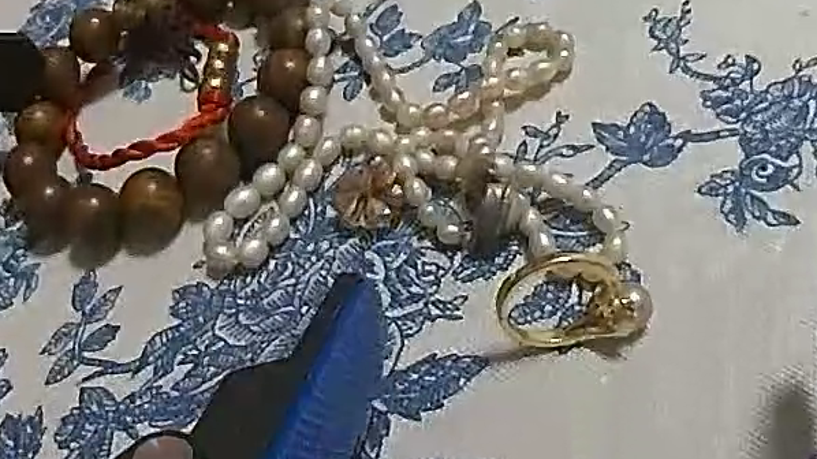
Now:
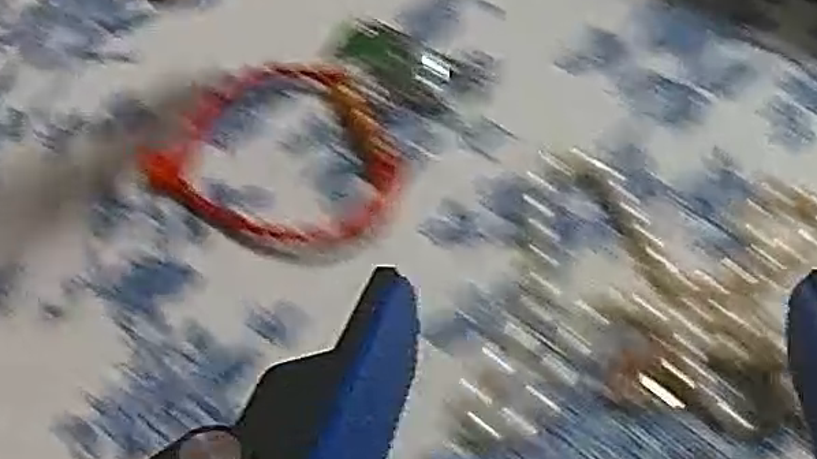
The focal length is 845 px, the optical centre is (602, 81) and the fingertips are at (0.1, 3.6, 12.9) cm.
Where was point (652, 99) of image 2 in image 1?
out of view
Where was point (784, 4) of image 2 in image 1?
out of view
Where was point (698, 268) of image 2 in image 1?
[432, 101]
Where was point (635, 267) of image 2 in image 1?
[378, 107]
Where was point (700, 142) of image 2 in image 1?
out of view
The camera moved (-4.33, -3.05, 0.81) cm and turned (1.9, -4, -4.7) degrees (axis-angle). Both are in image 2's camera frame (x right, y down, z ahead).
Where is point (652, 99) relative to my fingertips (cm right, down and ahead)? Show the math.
Same point in image 1: out of view, so can't triangulate
Depth by eye ≈ 20.8 cm
Right of the camera = (x - centre x) * depth / focal length = (652 - 602) * 20.8 / 845 = 1.2 cm
Down from the camera = (y - centre y) * depth / focal length = (99 - 81) * 20.8 / 845 = 0.4 cm
From the fingertips = (right, down, depth) - fingertips = (1.2, 0.4, 20.8) - (0.1, 3.6, 12.9) = (1.1, -3.2, 7.9) cm
Is that point where the fingertips would close? no
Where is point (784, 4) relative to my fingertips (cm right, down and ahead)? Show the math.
Same point in image 1: out of view, so can't triangulate
Depth by eye ≈ 23.2 cm
Right of the camera = (x - centre x) * depth / focal length = (784 - 602) * 23.2 / 845 = 5.0 cm
Down from the camera = (y - centre y) * depth / focal length = (4 - 81) * 23.2 / 845 = -2.1 cm
From the fingertips = (right, down, depth) - fingertips = (5.0, -2.1, 23.2) - (0.1, 3.6, 12.9) = (4.9, -5.7, 10.3) cm
Is that point where the fingertips would close? no
